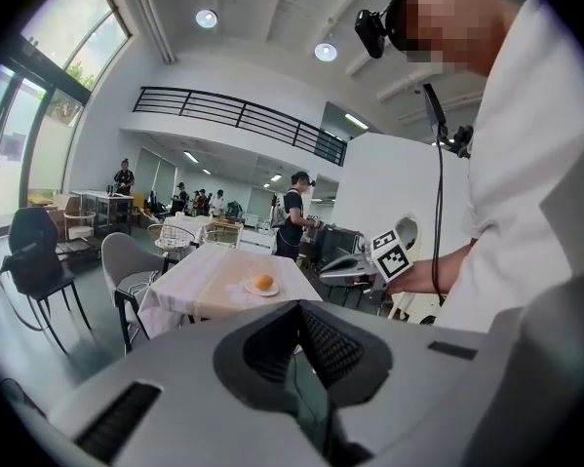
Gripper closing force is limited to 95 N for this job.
From this vantage point, how far off is the food at [263, 284], in meters? A rough figure will do. Digits only.
=> 0.6
Estimate depth: the spot at pixel [206, 237]. [meters] A rough figure will do. Digits only.
=> 2.0
please estimate depth for the spot at pixel [395, 290]
[meters] A rough figure will do. Digits only.
=> 0.3
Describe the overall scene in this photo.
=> This is a bright, high-ceilinged indoor space with white walls, tall windows on the left and an upper balcony. A cloth-covered table with an orange item on a plate stands in the middle, with chairs around it and several people in the background. A person in a white top is close by on the right, and dark gripper jaws fill the bottom of the view.
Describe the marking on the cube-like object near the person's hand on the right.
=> Black and white square marker patterns
Is the spot at pixel [200, 126] or is the spot at pixel [409, 237] the farther one from the camera?
=> spot at pixel [200, 126]
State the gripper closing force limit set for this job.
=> 95 N
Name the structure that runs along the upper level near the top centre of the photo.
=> It is a black railing along a balcony.
